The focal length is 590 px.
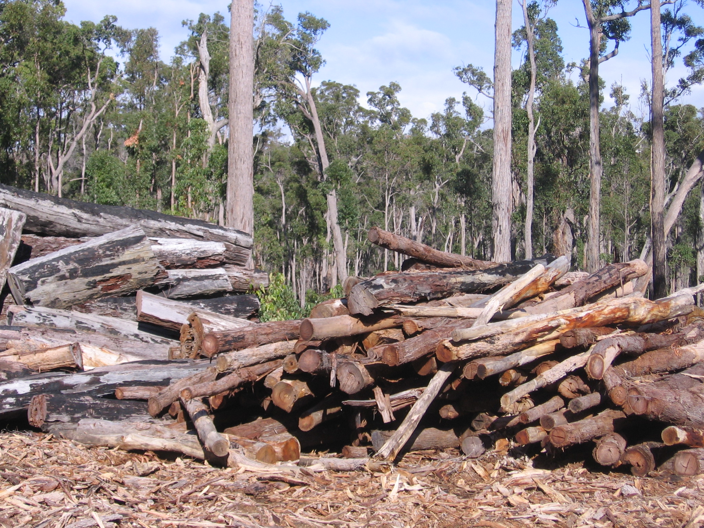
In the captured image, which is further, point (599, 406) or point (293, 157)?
point (293, 157)

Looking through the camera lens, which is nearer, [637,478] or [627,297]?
[637,478]

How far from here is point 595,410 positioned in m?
4.99

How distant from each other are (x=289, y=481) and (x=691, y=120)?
40.9 metres

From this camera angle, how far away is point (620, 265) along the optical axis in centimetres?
671

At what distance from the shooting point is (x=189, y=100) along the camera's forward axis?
3028 cm

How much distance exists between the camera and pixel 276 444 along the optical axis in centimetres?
470

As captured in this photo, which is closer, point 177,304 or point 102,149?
point 177,304

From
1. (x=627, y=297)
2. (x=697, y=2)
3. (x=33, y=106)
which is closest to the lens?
(x=627, y=297)

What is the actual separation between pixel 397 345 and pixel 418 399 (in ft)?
1.74

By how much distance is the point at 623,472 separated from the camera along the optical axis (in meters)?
4.64

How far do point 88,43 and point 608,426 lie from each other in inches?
1359

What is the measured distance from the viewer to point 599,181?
19719mm

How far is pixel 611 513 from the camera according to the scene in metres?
3.87

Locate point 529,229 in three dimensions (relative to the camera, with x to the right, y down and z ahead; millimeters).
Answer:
(8428, -1640, 27984)

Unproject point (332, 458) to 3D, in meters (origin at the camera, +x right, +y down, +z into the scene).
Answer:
(-0.17, 1.62, 4.93)

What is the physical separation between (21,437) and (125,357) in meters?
1.79

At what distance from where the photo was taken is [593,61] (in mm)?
19891

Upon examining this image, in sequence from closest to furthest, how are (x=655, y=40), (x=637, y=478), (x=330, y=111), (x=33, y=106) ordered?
1. (x=637, y=478)
2. (x=655, y=40)
3. (x=33, y=106)
4. (x=330, y=111)

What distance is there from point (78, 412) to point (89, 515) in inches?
76.0

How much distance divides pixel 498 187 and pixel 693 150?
30.6 meters

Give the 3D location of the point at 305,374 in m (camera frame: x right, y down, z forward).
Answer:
(-0.39, 0.92, 4.91)

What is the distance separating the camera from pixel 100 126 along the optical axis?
123ft
